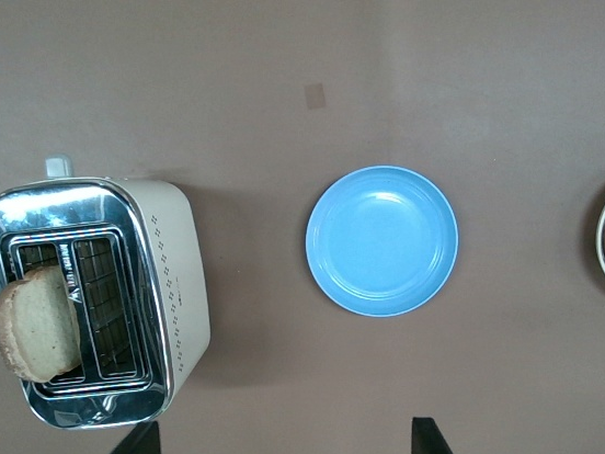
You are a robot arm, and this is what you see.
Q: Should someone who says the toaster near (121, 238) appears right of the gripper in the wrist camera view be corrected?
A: Yes.
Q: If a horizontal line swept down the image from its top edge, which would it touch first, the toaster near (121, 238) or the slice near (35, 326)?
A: The toaster.
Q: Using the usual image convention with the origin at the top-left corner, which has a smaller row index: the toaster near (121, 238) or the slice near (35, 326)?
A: The toaster.
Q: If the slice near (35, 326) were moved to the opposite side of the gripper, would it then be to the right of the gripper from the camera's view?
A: Yes.
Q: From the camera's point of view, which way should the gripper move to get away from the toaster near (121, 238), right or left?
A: Right.
